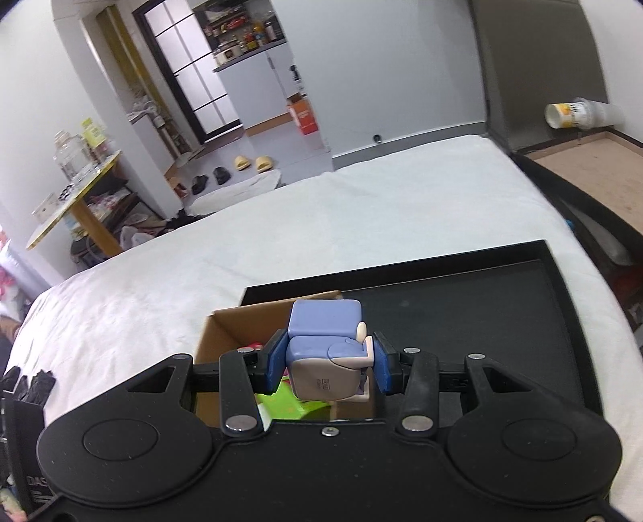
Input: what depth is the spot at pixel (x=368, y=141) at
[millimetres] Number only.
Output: 1461
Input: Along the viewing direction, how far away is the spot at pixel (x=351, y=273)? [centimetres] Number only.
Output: 36.0
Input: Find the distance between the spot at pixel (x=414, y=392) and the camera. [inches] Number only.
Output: 2.7
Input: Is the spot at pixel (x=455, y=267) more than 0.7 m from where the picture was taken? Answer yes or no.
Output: no
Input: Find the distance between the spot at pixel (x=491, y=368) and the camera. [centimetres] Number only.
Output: 7.8
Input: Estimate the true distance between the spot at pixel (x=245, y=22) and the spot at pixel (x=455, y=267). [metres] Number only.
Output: 2.858
